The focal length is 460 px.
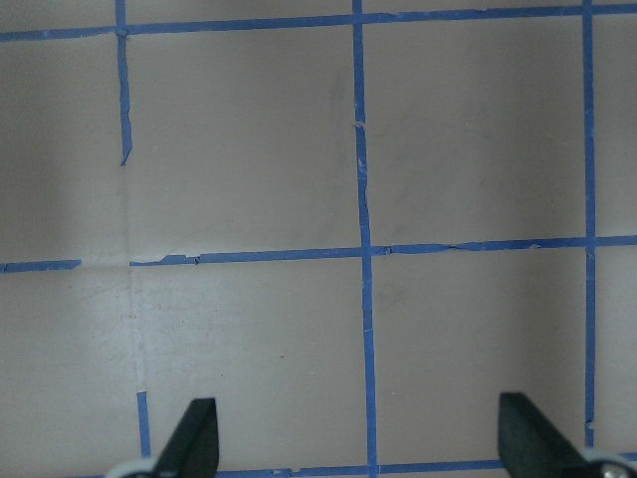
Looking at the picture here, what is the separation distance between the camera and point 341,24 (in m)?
0.471

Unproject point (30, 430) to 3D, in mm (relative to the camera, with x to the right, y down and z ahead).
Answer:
(-321, 213, 498)

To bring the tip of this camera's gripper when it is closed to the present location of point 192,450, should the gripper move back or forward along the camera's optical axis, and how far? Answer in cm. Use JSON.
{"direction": "back", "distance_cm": 4.2}

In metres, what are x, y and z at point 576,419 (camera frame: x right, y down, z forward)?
(0.275, 0.200, 0.498)

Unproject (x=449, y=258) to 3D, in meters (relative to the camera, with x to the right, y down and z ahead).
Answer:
(0.132, 0.024, 0.487)

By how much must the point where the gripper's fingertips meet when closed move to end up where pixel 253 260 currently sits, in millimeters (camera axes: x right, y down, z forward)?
(-86, -34, 327)

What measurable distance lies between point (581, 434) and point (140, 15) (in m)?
0.646

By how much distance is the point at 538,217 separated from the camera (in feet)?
1.588

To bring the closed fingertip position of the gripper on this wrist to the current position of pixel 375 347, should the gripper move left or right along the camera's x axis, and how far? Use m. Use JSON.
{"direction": "right", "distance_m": 0.044}

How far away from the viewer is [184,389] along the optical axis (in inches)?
19.51

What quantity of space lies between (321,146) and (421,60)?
0.135 meters

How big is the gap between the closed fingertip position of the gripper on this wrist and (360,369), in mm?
346

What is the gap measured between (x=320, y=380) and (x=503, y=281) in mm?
221

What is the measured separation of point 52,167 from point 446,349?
45.8 centimetres

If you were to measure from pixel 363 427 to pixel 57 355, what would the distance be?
33.9cm

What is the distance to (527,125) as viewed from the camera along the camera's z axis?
47.8cm

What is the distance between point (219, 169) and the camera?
1.575 feet

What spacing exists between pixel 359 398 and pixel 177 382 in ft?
0.646

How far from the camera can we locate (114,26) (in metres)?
0.470

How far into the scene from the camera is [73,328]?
19.32 inches

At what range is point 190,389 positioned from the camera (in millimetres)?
496

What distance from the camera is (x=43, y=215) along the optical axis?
0.483 metres

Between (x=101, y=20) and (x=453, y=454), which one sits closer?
(x=101, y=20)
